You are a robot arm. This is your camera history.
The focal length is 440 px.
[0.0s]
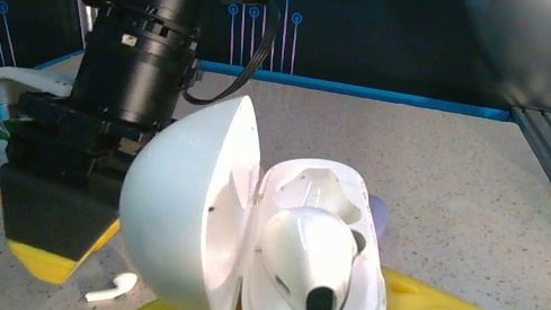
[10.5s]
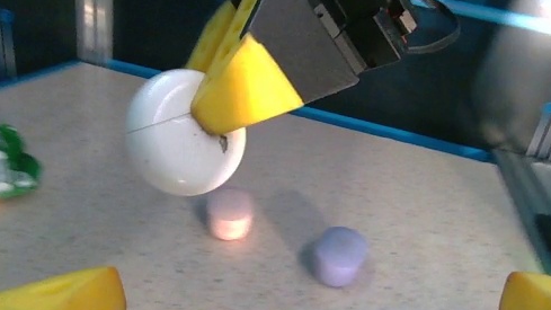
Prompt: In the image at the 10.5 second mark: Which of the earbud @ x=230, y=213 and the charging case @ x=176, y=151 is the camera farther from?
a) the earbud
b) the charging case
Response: a) the earbud

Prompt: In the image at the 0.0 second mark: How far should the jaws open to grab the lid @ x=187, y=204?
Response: 2.0 centimeters

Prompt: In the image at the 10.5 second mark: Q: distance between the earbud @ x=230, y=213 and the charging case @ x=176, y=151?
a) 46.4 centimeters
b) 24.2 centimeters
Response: b) 24.2 centimeters

